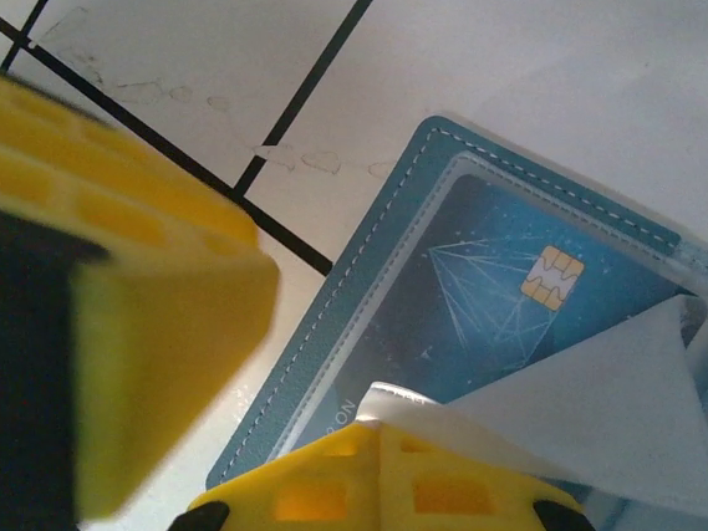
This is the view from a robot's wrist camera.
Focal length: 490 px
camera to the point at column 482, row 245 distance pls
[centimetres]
10.3 centimetres
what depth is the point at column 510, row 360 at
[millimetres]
97 millimetres
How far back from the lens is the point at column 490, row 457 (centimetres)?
7.8 centimetres
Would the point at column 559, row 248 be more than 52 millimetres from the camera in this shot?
yep
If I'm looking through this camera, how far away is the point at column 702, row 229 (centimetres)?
9.5 centimetres
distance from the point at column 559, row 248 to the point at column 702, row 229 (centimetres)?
2.9 centimetres
